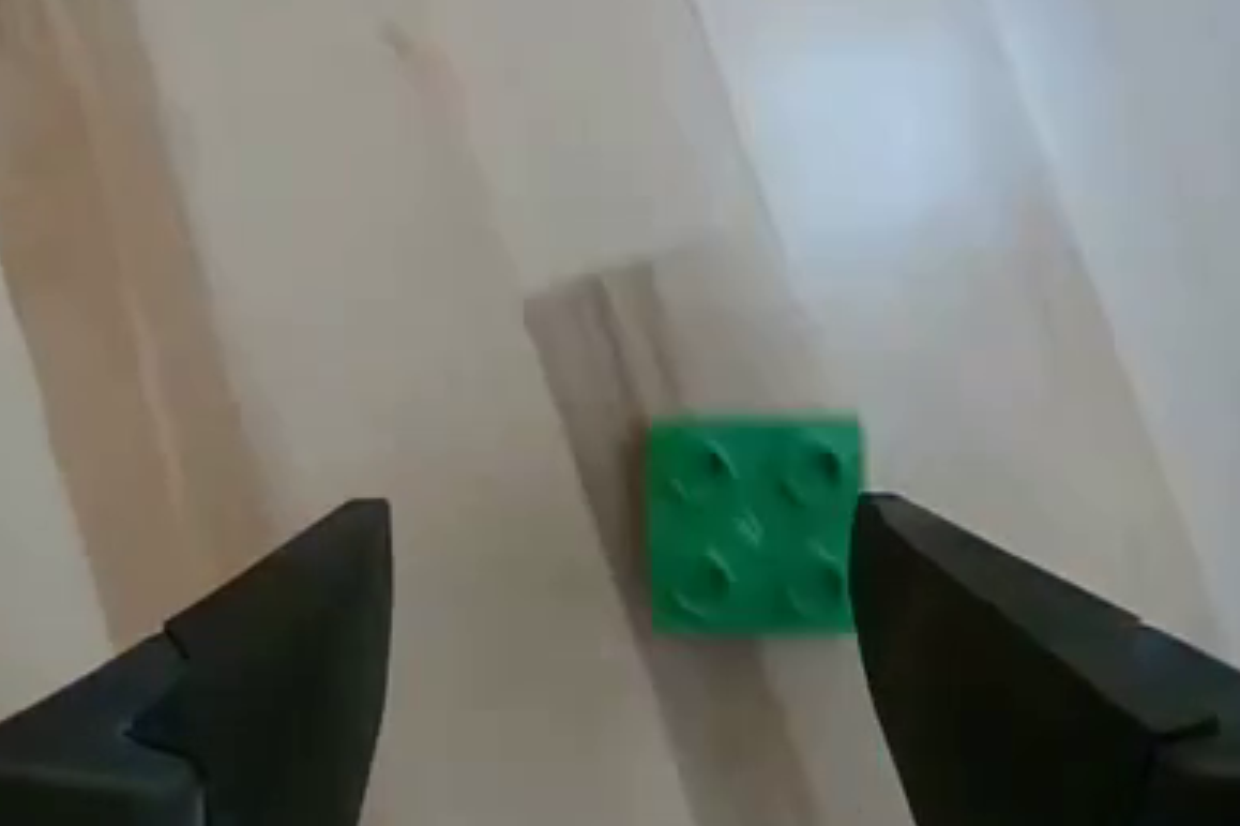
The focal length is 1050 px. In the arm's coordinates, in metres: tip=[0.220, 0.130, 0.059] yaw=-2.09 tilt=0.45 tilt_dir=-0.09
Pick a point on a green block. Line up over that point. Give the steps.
Green block: at (753, 525)
Going straight down, the gripper lands at: (648, 506)
Offset right in the image ~ 0.016 m
Offset up in the image ~ -0.002 m
Image right, in the arm's axes = (cos(yaw), sin(yaw)) = (cos(-2.09), sin(-2.09)) = (-0.496, -0.868)
Image up, in the arm's axes = (-sin(yaw), cos(yaw)) = (0.868, -0.496)
Move = offset right * image right + offset up * image up = 0.016 * (-0.496, -0.868) + (-0.002) * (0.868, -0.496) = (-0.010, -0.013) m
Target = tip + move = (0.220, 0.130) + (-0.010, -0.013) = (0.210, 0.117) m
Distance to move = sqrt((-0.010)**2 + (-0.013)**2) = 0.016 m
Already lined up (within 0.02 m)? 0.016 < 0.02, so yes
